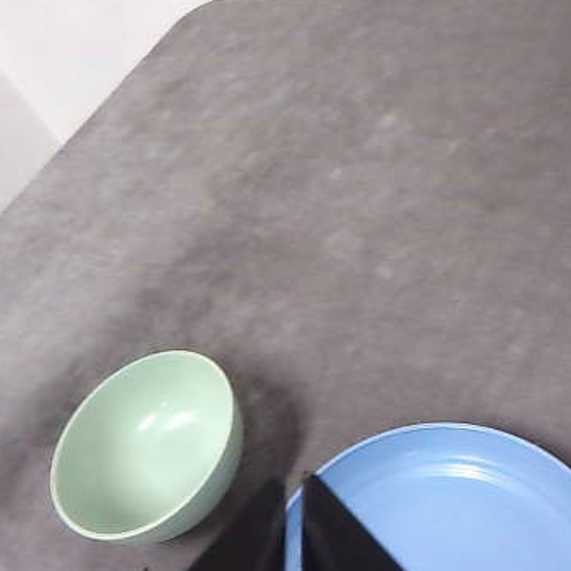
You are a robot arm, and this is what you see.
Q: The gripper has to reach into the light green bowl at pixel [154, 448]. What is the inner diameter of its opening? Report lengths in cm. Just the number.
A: 13.3
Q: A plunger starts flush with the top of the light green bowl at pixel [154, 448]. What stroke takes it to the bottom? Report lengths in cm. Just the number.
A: 4.6
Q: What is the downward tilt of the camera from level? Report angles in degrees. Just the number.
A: 42
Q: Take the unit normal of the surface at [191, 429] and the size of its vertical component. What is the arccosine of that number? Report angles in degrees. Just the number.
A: 17
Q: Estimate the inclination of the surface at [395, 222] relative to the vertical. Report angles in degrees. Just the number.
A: 90
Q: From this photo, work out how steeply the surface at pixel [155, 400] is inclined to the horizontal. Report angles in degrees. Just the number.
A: 49
